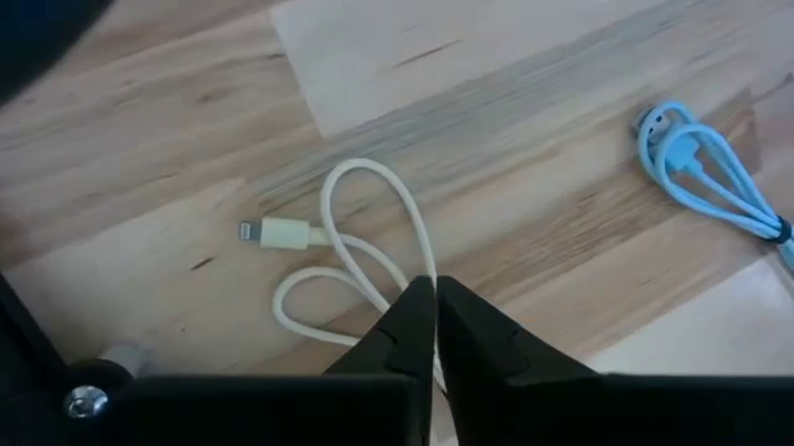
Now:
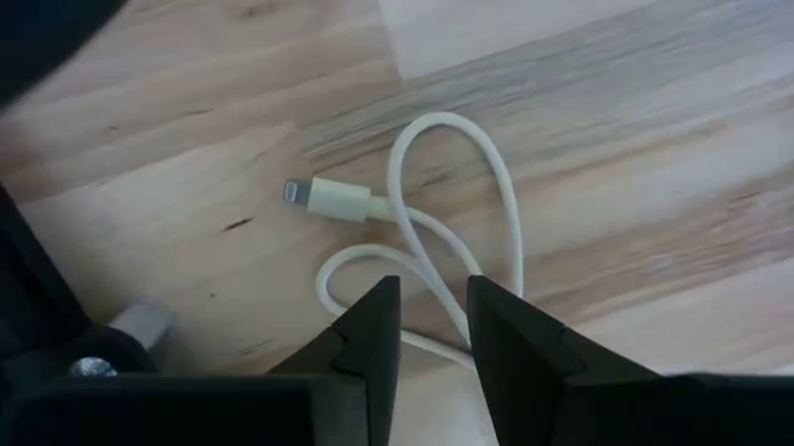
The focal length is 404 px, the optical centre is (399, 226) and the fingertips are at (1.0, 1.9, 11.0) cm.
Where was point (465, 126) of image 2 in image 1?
[376, 167]
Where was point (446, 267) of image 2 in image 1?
[378, 279]
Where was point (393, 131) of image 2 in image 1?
[322, 176]
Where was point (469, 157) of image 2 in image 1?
[382, 190]
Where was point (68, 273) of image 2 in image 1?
[49, 325]
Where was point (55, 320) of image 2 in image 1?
[41, 366]
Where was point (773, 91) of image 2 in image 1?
[591, 119]
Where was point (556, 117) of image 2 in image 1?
[442, 154]
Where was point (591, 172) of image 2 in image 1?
[475, 192]
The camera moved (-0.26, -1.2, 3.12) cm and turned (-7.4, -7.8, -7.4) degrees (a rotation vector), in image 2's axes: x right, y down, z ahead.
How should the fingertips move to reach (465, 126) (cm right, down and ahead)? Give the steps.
Match in image 1: (376, 167)
Lens distortion: small
With the camera's turn undone = (376, 167) rotated by (7.4, 7.8, 7.4) degrees = (443, 113)
Parallax in x = 443 - 465 = -22 px
Pixels from centre = 443 - 399 = 44 px
Depth = (focal length × move right - pixels from centre × move ahead) / parallax = (404 × (-0.26) - 44 × 3.12) / (-22) = (-105.04 - 137.28) / (-22) = -242.32 / (-22) = 11.0 cm
Right of the camera = (x - centre x) × depth / focal length = (465 - 399) × 11.0 / 404 = 1.8 cm
Down from the camera = (y - centre y) × depth / focal length = (126 - 226) × 11.0 / 404 = -2.7 cm
Offset = (right, down, depth) - fingertips = (1.8, -2.7, 11.0) - (1.0, 1.9, 11.0) = (0.8, -4.6, 0.0) cm
Between the fingers? no
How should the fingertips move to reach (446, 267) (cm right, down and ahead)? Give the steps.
Match in image 1: (378, 279)
Lens distortion: small
With the camera's turn undone = (378, 279) rotated by (7.4, 7.8, 7.4) degrees = (430, 227)
Parallax in y = 227 - 267 = -40 px
Pixels from centre = 227 - 226 = 1 px
Depth = (focal length × move down - pixels from centre × move ahead) / parallax = (404 × (-1.2) - 1 × 3.12) / (-40) = (-484.8 - 3.12) / (-40) = -487.92 / (-40) = 12.2 cm
Right of the camera = (x - centre x) × depth / focal length = (446 - 399) × 12.2 / 404 = 1.4 cm
Down from the camera = (y - centre y) × depth / focal length = (267 - 226) × 12.2 / 404 = 1.2 cm
Offset = (right, down, depth) - fingertips = (1.4, 1.2, 12.2) - (1.0, 1.9, 11.0) = (0.4, -0.7, 1.2) cm
Between the fingers? maybe
